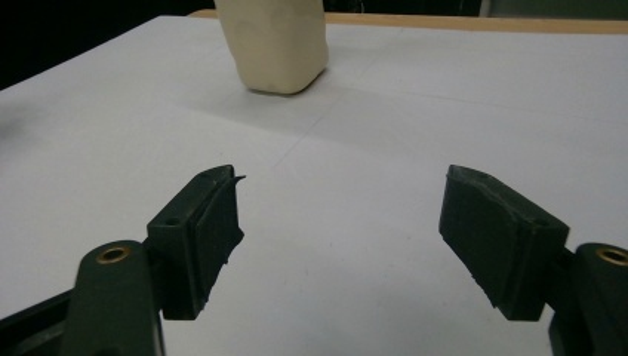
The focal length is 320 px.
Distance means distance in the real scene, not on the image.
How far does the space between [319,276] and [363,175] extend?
0.083 metres

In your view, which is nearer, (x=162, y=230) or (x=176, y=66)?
(x=162, y=230)

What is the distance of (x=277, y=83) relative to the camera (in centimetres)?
31.5

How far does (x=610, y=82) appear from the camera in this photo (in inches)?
10.41

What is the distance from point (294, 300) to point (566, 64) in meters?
0.319

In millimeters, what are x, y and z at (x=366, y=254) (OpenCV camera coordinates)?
(31, 44, 186)

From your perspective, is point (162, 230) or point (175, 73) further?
point (175, 73)

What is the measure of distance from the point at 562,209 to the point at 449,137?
0.088 m

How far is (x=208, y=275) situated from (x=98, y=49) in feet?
2.100

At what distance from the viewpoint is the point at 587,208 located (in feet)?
0.604

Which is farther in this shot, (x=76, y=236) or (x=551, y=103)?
(x=551, y=103)

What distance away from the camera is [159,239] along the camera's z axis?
0.224 ft

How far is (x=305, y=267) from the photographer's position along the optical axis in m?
0.186

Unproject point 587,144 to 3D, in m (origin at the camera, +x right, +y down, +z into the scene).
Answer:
(0.188, -0.023, 0.219)

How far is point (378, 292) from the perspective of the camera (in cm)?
16.8

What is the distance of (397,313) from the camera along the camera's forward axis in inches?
6.27

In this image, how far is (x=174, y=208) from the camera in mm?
75
